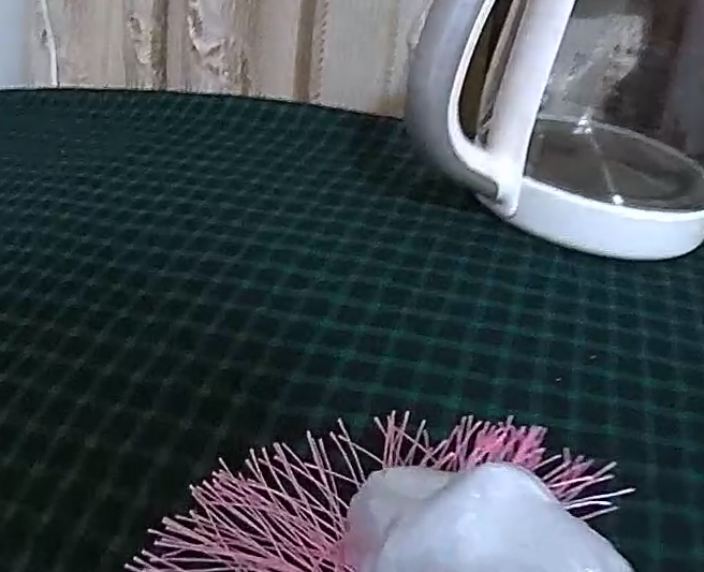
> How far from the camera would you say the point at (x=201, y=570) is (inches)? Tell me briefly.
The point at (x=201, y=570) lies at roughly 6.7 in from the camera.
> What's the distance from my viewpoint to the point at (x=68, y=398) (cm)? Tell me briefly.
Looking through the camera, the point at (x=68, y=398) is about 22.8 cm away.
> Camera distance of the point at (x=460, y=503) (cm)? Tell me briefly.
In this image, the depth of the point at (x=460, y=503) is roughly 12.8 cm.
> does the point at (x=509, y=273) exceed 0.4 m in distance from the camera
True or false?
False
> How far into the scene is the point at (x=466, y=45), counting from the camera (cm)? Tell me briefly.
The camera sees the point at (x=466, y=45) at a depth of 26.7 cm.
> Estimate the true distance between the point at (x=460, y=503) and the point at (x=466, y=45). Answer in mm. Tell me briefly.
The 3D distance between the point at (x=460, y=503) and the point at (x=466, y=45) comes to 203 mm.
